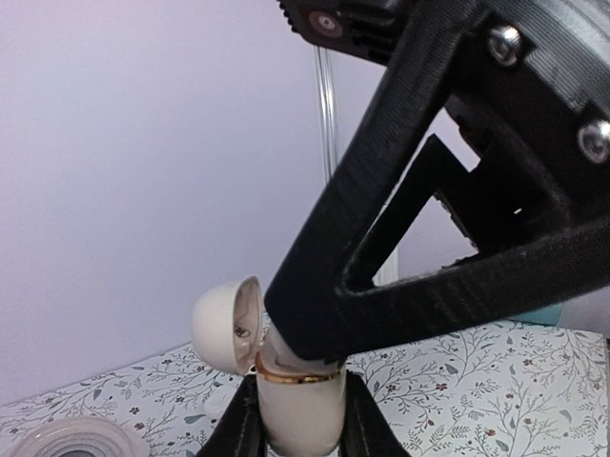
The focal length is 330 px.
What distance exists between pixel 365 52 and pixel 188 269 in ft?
1.887

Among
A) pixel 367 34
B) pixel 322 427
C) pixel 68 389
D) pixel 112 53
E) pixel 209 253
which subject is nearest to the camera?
pixel 322 427

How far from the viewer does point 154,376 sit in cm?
48.2

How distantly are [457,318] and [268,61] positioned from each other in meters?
0.790

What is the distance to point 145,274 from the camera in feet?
1.789

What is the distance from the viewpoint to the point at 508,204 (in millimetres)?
112

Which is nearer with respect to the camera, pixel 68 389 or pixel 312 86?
pixel 68 389

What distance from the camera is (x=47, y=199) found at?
413 millimetres

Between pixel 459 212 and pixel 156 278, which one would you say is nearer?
pixel 459 212

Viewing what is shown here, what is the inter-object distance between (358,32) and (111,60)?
0.555 metres

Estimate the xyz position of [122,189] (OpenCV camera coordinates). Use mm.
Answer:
(-313, -59, 508)

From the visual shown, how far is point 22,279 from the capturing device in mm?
383

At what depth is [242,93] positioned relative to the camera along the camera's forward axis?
67.3 cm

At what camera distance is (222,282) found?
26.21 inches

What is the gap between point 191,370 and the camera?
1.656 ft

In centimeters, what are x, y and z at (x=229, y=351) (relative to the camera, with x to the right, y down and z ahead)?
(-1.5, 2.6, 6.2)

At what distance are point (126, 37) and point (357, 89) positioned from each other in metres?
0.567
